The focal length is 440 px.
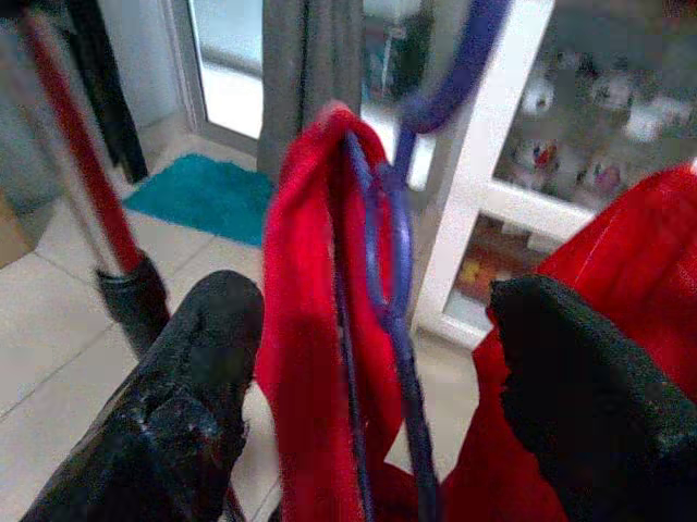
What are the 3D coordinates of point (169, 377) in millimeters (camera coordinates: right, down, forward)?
(-27, 18, 66)

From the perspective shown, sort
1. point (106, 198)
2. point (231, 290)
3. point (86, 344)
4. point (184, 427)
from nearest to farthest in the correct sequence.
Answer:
point (184, 427) < point (231, 290) < point (106, 198) < point (86, 344)

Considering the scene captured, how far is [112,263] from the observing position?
0.216 meters

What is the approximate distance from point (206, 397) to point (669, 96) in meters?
0.697

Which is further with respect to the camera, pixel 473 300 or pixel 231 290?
pixel 473 300

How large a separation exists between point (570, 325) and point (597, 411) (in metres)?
0.015

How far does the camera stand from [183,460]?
0.061 meters

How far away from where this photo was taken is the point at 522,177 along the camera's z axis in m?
0.736

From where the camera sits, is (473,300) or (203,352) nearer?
(203,352)

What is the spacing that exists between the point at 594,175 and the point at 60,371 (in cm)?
108.1

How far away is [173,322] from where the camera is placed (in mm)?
79

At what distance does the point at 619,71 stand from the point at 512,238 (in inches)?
12.46

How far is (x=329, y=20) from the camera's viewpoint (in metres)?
0.906

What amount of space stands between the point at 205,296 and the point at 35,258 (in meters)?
1.286

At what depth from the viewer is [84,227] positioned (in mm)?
202

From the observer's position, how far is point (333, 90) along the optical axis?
101.2 cm

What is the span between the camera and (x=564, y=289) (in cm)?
8.8

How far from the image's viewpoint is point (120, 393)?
65mm

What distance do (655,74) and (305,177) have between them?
0.598 m

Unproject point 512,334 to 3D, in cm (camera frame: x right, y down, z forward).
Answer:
(3.6, 1.7, 9.7)

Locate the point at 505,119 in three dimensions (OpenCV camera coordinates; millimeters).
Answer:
(227, -202, 646)

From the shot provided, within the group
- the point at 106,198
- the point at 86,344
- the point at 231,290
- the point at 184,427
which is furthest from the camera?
the point at 86,344
